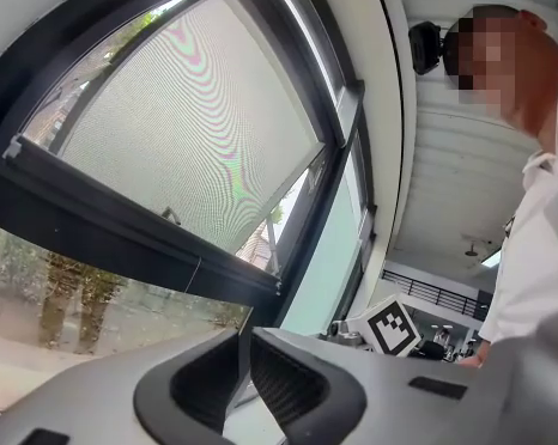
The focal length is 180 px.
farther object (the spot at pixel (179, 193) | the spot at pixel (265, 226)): The spot at pixel (265, 226)
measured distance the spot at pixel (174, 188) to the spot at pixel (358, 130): 61 in
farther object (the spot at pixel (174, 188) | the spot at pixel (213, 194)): The spot at pixel (213, 194)
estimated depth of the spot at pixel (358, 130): 59 in
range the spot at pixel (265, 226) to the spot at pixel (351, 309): 105 in
